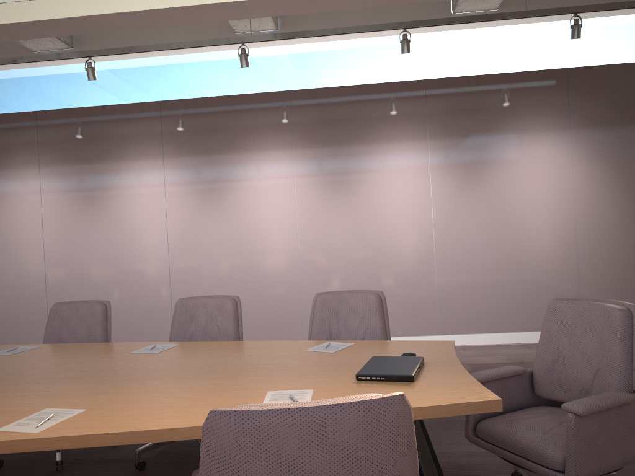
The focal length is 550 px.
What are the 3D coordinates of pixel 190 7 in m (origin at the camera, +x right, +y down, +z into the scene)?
(-0.96, -1.74, 4.13)

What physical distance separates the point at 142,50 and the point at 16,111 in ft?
9.39

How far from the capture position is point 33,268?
6.70m

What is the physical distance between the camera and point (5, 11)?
8.04 ft

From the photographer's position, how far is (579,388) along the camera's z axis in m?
2.51

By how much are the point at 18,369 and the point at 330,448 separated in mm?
2121

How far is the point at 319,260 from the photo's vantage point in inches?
251

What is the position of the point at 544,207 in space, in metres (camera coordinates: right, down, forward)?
(2.53, -0.34, 6.14)

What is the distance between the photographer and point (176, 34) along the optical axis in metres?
6.52

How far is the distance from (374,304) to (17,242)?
5.18 meters

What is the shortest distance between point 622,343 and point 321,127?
14.9 ft

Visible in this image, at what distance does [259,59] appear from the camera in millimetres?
6757

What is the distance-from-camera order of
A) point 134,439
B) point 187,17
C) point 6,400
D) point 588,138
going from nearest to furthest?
point 134,439 → point 6,400 → point 187,17 → point 588,138

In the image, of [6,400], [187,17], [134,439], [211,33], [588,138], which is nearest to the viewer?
[134,439]

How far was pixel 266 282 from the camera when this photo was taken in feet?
21.1

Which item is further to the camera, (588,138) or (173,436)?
(588,138)

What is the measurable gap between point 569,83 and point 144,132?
4.90 metres

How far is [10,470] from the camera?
335 cm

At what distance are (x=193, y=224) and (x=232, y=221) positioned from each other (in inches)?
18.9

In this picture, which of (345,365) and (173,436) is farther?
(345,365)

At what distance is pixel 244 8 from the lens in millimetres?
4216

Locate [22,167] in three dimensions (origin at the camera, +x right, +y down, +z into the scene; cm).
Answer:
(-359, -86, 670)

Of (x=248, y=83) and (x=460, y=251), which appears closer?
(x=460, y=251)
